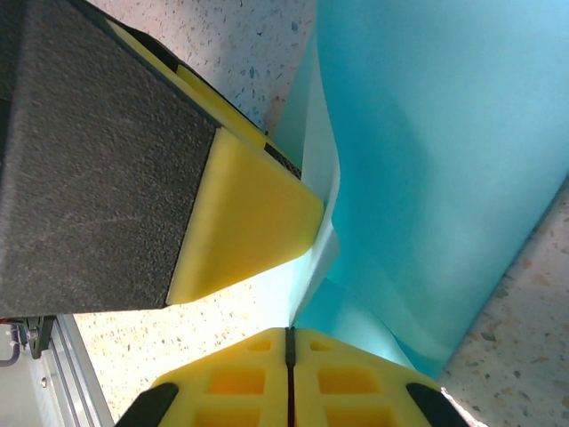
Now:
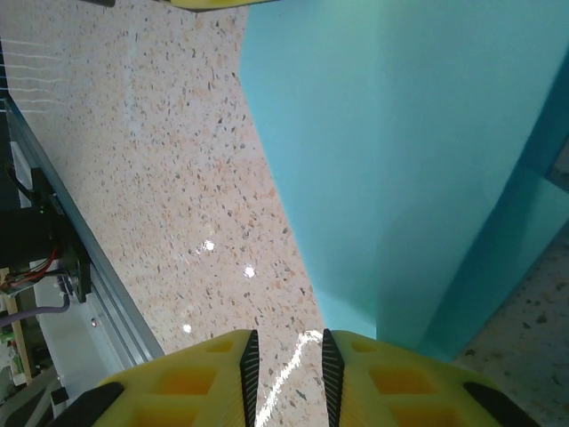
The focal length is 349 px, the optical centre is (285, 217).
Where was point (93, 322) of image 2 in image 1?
[44, 382]
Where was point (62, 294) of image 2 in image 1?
[13, 343]
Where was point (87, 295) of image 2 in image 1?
[43, 352]
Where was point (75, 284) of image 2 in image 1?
[32, 339]
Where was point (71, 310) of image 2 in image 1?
[20, 365]
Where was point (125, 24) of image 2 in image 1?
hidden
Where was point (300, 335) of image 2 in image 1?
out of view
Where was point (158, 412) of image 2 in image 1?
on the gripper
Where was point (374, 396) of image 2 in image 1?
on the gripper
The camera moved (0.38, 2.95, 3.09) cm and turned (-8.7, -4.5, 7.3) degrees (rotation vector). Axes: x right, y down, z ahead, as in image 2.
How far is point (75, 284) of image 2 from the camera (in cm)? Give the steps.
Same point in image 1: (32, 339)
Lens distortion: small
Without the rotation = (32, 339) rotated by (8.7, 4.5, -7.3) degrees = (94, 304)
Shift in y = 304 - 284 = 20 px
Pixels from centre = 304 - 217 = 87 px
Depth = (focal length * move down - pixels from centre * move ahead) / shift = (349 * 2.95 - 87 * 3.09) / 20 = (1029.55 - 268.83) / 20 = 760.72 / 20 = 38.0 cm
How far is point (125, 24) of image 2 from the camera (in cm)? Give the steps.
Same point in image 1: hidden, so can't triangulate
Depth by eye ~ 18.7 cm
